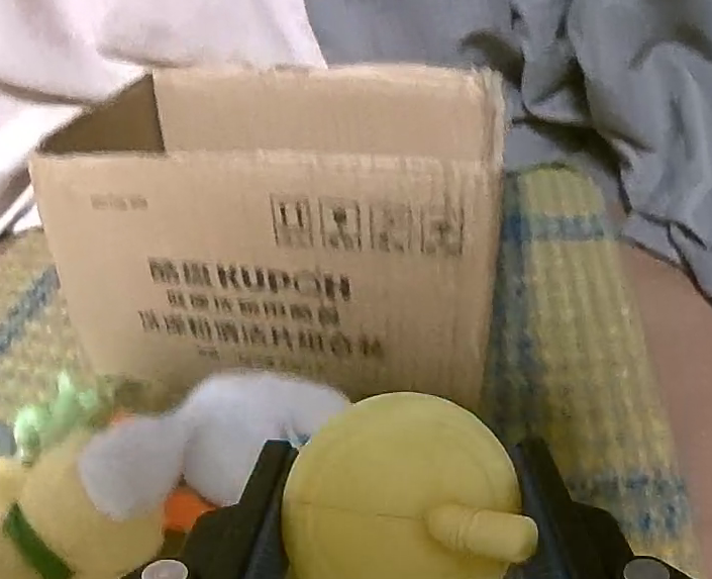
Query: Point (153, 24) and point (613, 391): which is further from the camera?
Result: point (153, 24)
Query: Which one's nearer, point (397, 471) or point (149, 118)?
Result: point (397, 471)
Query: Has point (125, 313) got more than 0.2 m of space between it and the camera? Reply YES or NO.
Result: YES
Query: What's the as-the-crow-flies distance from point (149, 118) to point (125, 313), in meters?
Result: 0.152
Query: So how far is point (666, 133) from point (613, 391), in meters?
Result: 0.251
